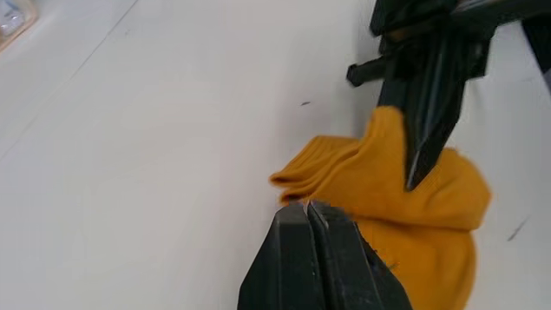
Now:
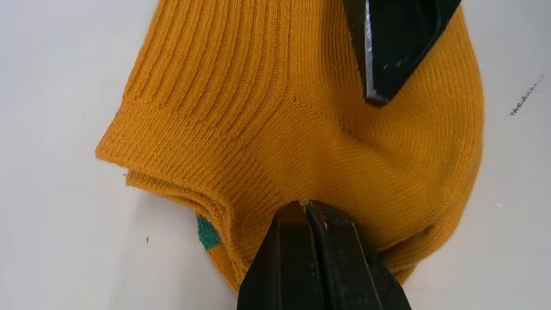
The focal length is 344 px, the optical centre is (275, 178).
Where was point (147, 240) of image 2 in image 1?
hidden
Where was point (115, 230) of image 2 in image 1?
hidden
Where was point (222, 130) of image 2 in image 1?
hidden
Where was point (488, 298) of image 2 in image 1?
out of view
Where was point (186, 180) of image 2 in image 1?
hidden
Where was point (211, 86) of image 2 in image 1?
hidden
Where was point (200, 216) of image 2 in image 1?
hidden
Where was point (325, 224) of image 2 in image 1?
on the gripper
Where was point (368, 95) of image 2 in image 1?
moved
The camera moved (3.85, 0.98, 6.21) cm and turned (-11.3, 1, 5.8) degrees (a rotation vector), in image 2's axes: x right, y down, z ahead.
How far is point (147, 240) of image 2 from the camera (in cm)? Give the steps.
Match in image 1: hidden, so can't triangulate
Estimated depth ≈ 11.1 cm
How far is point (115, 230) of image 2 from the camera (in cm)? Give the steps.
Match in image 1: hidden, so can't triangulate
Estimated depth ≈ 11.4 cm
